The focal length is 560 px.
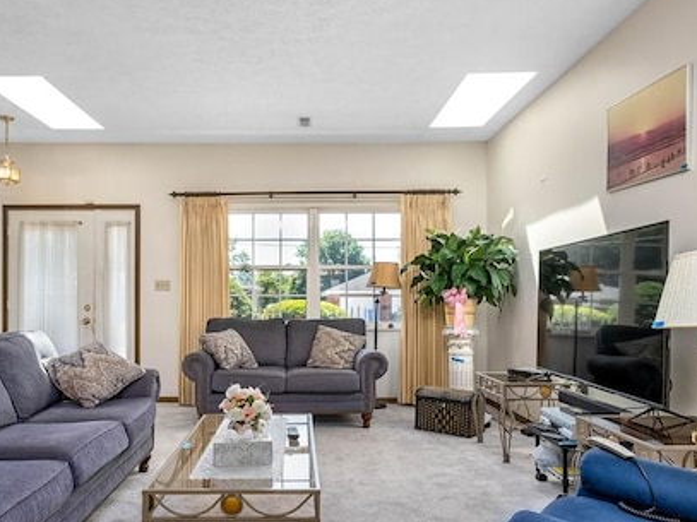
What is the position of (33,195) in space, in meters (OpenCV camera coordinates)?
(-3.52, -0.73, 5.95)

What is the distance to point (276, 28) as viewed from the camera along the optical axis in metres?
3.56

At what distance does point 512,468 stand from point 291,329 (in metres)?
2.55

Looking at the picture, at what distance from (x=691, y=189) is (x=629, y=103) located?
80 centimetres

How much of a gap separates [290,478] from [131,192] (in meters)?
4.71

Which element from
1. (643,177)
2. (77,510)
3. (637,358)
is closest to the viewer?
(77,510)

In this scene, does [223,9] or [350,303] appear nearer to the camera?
[223,9]

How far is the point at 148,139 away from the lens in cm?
592

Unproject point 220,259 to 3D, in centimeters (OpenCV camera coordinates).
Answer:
(-142, -1, 600)

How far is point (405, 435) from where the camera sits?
4688mm

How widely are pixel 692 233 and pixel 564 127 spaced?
1750 mm

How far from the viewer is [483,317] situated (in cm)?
629

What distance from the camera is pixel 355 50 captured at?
3932 millimetres

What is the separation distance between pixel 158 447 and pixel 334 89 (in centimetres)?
318

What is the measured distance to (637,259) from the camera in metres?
2.94

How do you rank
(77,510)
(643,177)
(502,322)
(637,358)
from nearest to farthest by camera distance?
(77,510) → (637,358) → (643,177) → (502,322)

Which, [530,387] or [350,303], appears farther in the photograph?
[350,303]

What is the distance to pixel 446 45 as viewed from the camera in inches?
155

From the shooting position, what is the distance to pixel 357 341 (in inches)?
213

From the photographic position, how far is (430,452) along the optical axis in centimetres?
416

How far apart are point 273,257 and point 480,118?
2563 millimetres

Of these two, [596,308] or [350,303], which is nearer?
[596,308]

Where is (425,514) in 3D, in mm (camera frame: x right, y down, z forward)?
(407, 1363, 2946)
